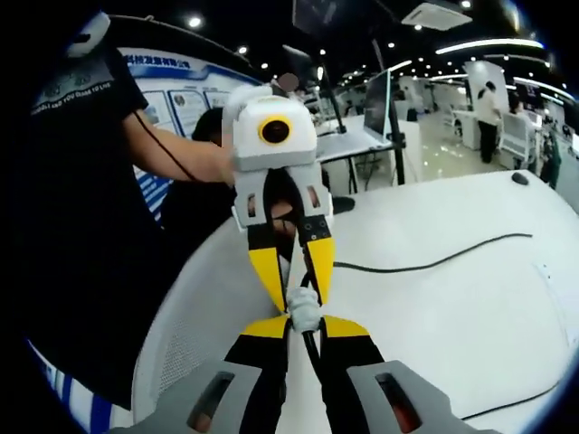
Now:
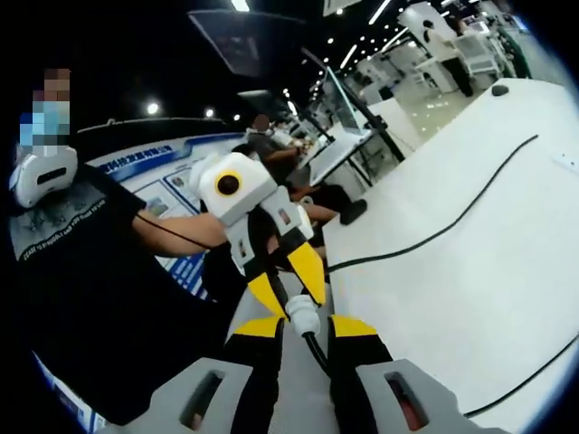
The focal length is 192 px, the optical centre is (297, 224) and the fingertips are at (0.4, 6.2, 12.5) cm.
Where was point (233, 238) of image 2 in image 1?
[243, 187]
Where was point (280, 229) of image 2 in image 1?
[305, 207]
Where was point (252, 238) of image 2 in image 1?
[265, 199]
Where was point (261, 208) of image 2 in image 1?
[286, 172]
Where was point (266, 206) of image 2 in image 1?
[294, 174]
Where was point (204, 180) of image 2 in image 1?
[250, 113]
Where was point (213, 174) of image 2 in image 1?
[264, 113]
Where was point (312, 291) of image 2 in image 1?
[321, 289]
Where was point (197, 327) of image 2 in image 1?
[150, 260]
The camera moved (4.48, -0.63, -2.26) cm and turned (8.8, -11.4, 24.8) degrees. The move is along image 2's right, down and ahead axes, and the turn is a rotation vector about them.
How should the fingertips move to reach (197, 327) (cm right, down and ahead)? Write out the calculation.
Match in image 1: (150, 260)
Lens distortion: too large to triangulate
Estimated depth ≈ 25.2 cm
Right of the camera ≈ -16.6 cm
Down from the camera ≈ 17.1 cm
From the fingertips = (right, down, depth) - fingertips = (-16.6, 17.1, 25.2) - (0.4, 6.2, 12.5) = (-17.0, 10.9, 12.7) cm
Between the fingers? no
